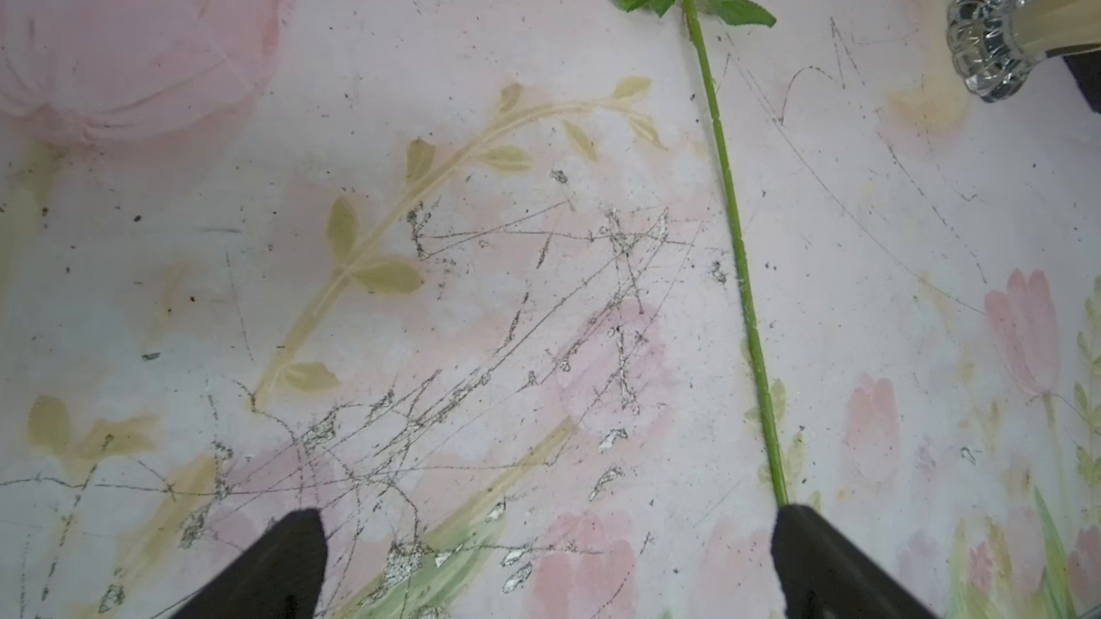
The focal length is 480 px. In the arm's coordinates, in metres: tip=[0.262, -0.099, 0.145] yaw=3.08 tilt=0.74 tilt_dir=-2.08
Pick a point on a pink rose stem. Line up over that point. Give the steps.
Pink rose stem: pixel (4, 235)
Where the gripper would land: (442, 440)
Offset right in the picture ≈ -0.155 m
Offset up in the picture ≈ 0.073 m
Picture right, in the arm's axes = (cos(yaw), sin(yaw)) = (cos(3.08), sin(3.08)) = (-0.998, 0.062)
Picture up, in the arm's axes = (-sin(yaw), cos(yaw)) = (-0.062, -0.998)
Move = offset right × picture right + offset up × picture up = -0.155 × (-0.998, 0.062) + 0.073 × (-0.062, -0.998) = (0.150, -0.082) m
New position = tip + move = (0.262, -0.099) + (0.150, -0.082) = (0.412, -0.181) m
Distance to move = √(0.150² + (-0.082)²) = 0.171 m
Lined up to begin with (within 0.02 m)? 0.171 ≥ 0.02, so no
